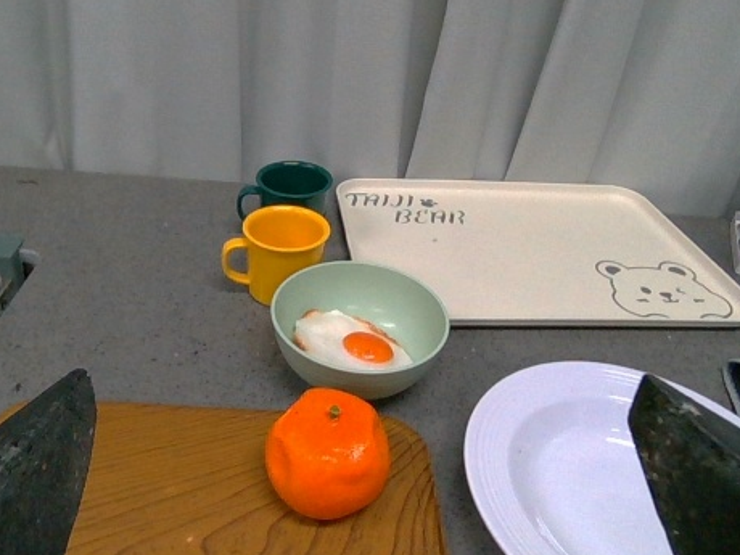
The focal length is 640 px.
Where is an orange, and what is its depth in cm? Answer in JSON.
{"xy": [325, 452], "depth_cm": 35.4}
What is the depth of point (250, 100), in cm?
73.6
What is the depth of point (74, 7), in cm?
68.0
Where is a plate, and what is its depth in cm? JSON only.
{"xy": [550, 460], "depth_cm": 43.4}
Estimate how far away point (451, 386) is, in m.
0.501
